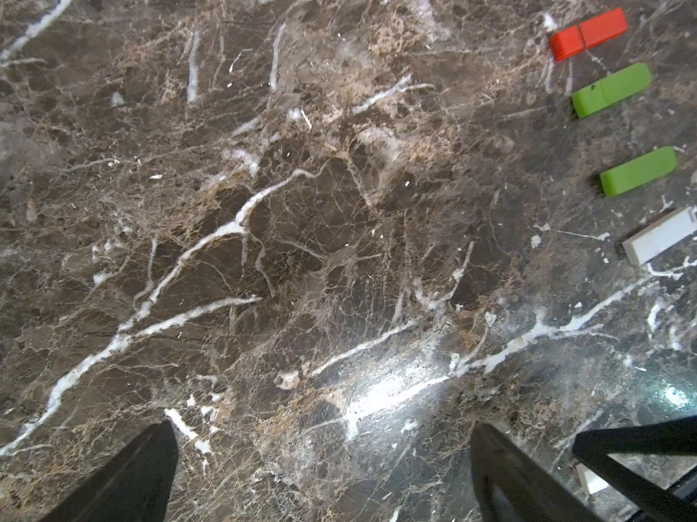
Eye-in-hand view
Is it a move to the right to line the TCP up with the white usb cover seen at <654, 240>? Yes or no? yes
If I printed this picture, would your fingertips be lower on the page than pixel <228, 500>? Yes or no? no
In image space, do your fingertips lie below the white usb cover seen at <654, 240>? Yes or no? yes
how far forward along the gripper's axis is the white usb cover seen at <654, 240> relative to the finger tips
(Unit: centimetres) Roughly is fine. 15
